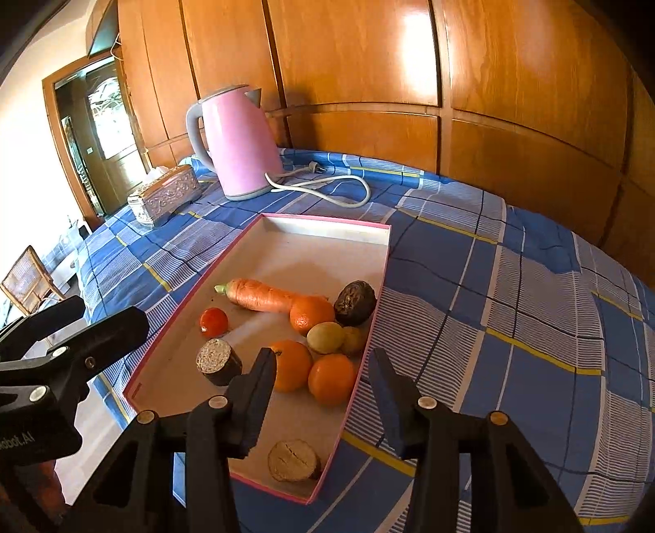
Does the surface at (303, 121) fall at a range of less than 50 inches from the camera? yes
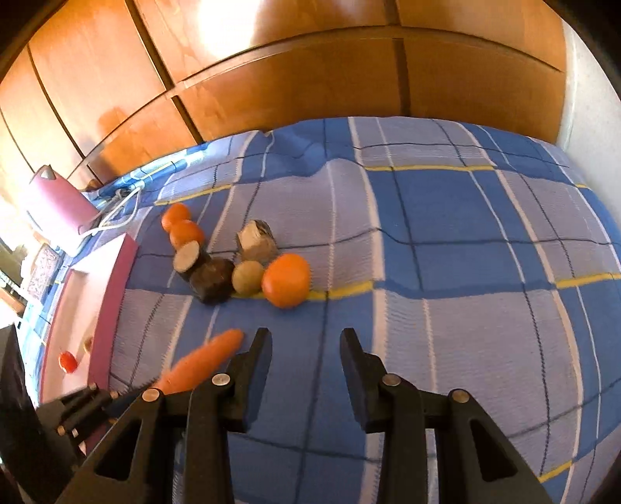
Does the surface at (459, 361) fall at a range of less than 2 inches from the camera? no
